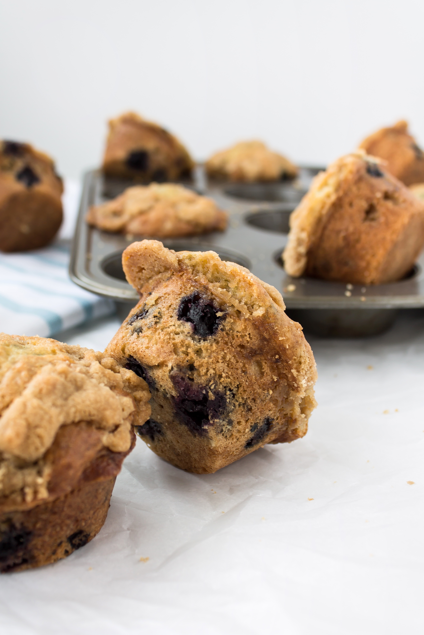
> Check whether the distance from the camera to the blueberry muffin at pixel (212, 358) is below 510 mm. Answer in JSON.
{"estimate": true}
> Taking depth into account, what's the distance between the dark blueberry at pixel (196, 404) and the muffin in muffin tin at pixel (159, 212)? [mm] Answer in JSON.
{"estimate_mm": 219}
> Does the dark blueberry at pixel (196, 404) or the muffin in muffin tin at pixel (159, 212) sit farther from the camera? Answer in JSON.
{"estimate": "muffin in muffin tin"}
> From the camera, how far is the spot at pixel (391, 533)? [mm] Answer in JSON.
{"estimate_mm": 299}
